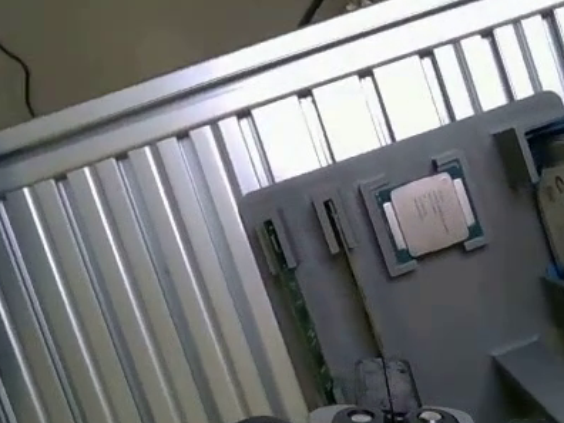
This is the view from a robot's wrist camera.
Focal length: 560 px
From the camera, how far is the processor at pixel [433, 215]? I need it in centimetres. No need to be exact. 32
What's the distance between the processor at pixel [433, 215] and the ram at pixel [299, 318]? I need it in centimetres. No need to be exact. 10
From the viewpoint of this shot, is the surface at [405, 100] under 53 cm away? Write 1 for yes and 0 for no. 1
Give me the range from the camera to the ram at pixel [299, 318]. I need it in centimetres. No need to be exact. 32
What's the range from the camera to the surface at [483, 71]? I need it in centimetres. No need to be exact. 34
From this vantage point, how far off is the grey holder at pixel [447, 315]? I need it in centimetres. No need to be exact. 34
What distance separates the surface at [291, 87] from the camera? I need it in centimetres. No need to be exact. 35
